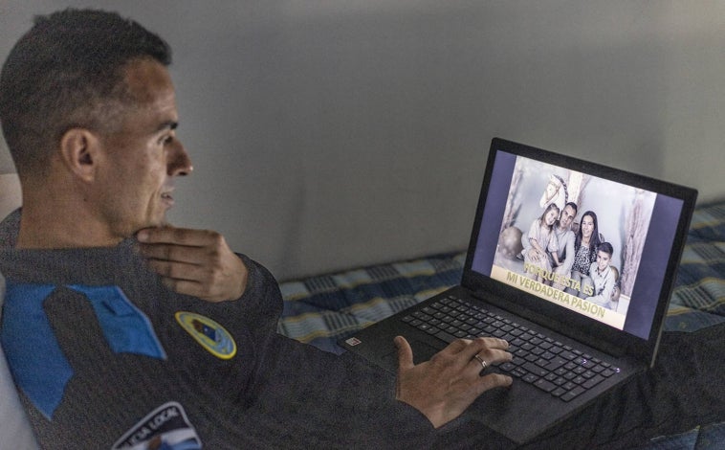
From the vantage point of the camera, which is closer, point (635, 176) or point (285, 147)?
point (635, 176)

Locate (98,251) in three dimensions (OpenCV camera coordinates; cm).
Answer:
(-32, 3, 95)

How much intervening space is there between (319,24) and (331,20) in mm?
24

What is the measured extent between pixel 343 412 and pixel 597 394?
36cm

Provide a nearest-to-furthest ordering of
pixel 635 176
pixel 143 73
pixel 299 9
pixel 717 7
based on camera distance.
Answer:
pixel 143 73, pixel 635 176, pixel 299 9, pixel 717 7

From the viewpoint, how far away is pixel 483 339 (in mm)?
1150

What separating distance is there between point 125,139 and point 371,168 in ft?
2.52

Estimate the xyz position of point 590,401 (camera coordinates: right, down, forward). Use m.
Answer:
(0.32, 0.25, 1.09)

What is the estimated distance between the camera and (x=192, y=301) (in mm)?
1140

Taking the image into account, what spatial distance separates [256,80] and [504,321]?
0.63 meters

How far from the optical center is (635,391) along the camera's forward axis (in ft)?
3.98

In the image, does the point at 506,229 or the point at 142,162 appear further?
the point at 506,229

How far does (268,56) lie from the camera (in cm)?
144

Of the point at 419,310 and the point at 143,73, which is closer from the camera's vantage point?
the point at 143,73

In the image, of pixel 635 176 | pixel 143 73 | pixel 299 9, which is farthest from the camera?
pixel 299 9

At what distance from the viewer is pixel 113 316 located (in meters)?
0.89

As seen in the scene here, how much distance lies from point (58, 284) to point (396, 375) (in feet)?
1.63

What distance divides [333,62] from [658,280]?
2.41 feet

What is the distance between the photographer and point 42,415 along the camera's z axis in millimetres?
895

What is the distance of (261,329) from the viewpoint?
4.07 ft

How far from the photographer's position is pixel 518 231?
131 cm

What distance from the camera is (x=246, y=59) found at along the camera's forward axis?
1.43m

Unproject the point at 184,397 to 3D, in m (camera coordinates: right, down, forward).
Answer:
(-0.20, 0.20, 0.88)
